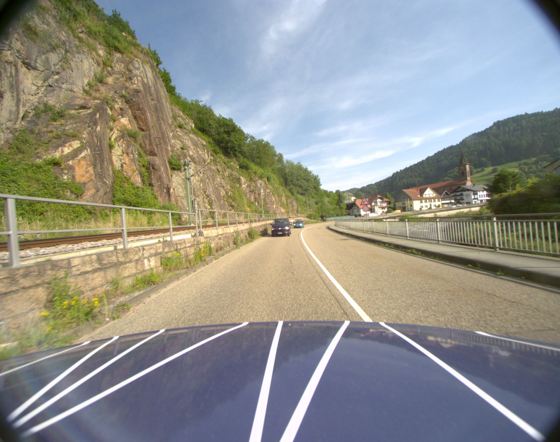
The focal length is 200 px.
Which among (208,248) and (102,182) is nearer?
(208,248)

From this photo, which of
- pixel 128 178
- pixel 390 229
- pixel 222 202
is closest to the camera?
pixel 390 229

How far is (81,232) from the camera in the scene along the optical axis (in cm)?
1108

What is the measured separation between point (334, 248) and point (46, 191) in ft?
53.9

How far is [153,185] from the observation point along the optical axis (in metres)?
20.1

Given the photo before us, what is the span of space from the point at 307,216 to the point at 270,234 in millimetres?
44641

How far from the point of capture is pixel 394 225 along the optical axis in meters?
12.7

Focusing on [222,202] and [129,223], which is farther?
[222,202]

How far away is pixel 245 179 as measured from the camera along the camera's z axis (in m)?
49.9

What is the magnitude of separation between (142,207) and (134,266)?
1554cm

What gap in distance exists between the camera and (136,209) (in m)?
17.3

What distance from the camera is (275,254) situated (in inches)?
398

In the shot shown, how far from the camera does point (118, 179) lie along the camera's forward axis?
56.7 ft

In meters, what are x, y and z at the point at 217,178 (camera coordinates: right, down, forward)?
(-12.53, -8.77, 38.48)

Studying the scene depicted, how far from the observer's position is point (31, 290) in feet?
9.40

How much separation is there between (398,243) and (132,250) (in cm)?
1100

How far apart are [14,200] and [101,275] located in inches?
450

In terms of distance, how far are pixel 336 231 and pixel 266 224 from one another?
32.8 feet

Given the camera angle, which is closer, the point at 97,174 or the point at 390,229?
the point at 390,229

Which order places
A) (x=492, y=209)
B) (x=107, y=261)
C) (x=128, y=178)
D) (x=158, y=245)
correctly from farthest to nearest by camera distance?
(x=492, y=209) > (x=128, y=178) > (x=158, y=245) > (x=107, y=261)

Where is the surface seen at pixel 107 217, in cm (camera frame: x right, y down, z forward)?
(-1330, -40, 1509)

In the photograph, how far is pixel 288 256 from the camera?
30.5ft

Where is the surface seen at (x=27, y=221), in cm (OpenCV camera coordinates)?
(-1250, -10, 968)
